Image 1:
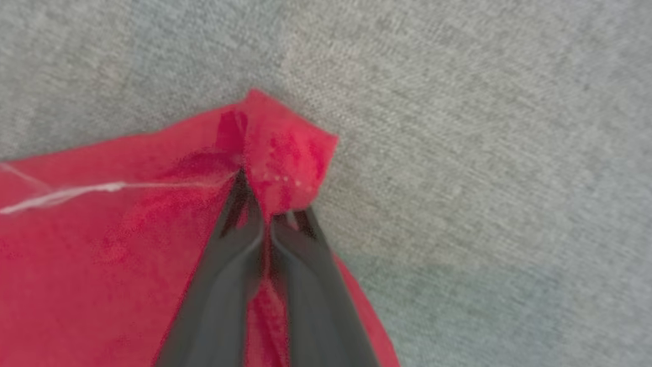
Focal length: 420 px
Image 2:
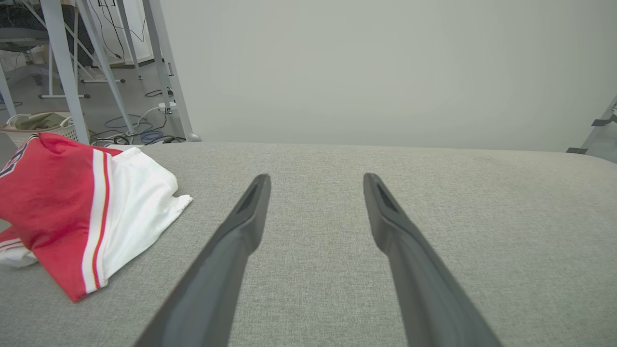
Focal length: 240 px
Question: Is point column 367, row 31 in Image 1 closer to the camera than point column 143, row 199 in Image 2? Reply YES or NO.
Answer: YES

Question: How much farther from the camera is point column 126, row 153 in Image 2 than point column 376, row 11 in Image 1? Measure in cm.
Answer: 19.9 cm

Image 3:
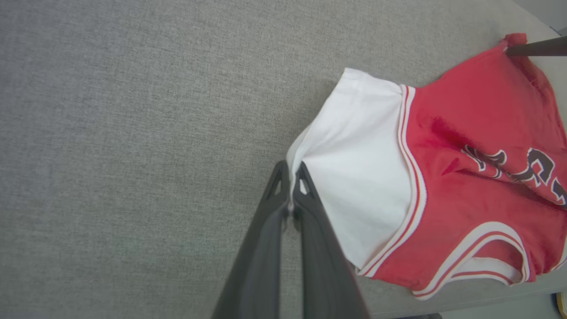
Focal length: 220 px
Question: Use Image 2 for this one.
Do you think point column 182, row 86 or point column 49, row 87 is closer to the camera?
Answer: point column 182, row 86

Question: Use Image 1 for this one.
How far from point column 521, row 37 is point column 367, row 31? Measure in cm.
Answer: 3.6 cm

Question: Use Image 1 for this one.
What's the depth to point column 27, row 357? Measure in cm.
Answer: 9.1 cm

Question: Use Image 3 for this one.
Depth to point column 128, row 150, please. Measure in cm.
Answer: 13.5 cm

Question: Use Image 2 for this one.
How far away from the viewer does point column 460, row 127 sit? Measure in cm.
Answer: 64.6 cm

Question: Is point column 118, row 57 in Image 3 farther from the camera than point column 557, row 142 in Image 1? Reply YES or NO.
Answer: YES

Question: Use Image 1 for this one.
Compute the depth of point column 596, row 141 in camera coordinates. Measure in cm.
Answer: 11.2 cm

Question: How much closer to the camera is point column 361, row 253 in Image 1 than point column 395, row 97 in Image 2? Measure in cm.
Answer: 50.9 cm

